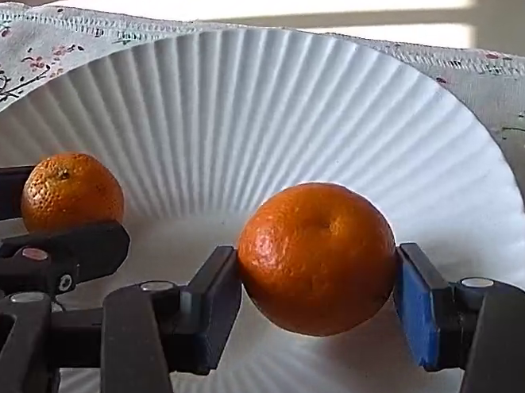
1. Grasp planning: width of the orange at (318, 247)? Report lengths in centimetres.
3.6 centimetres
